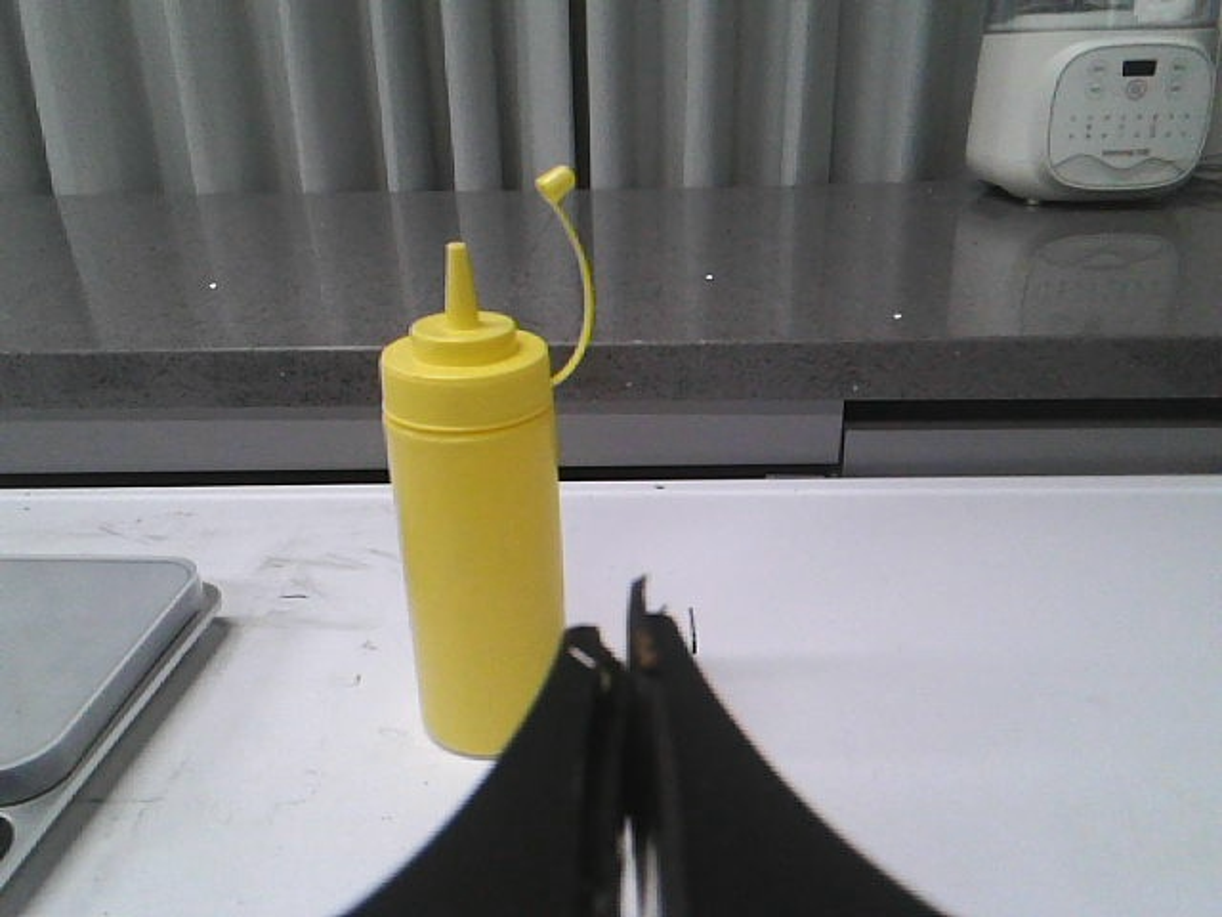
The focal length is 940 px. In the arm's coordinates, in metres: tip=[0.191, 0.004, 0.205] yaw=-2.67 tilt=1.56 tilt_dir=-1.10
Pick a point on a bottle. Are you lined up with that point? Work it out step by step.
Bottle: pixel (472, 518)
Spot straight below the gripper: below the picture
Offset right in the picture ≈ -0.056 m
Offset up in the picture ≈ 0.203 m
Picture right, in the arm's axes = (cos(yaw), sin(yaw)) = (cos(-2.67), sin(-2.67)) = (-0.891, -0.454)
Picture up, in the arm's axes = (-sin(yaw), cos(yaw)) = (0.454, -0.891)
Move = offset right × picture right + offset up × picture up = -0.056 × (-0.891, -0.454) + 0.203 × (0.454, -0.891) = (0.142, -0.155) m
New position = tip + move = (0.191, 0.004) + (0.142, -0.155) = (0.333, -0.151) m
Distance to move = √(0.142² + (-0.155)²) = 0.210 m
Lined up (within 0.02 m)? 0.210 ≥ 0.02, so no
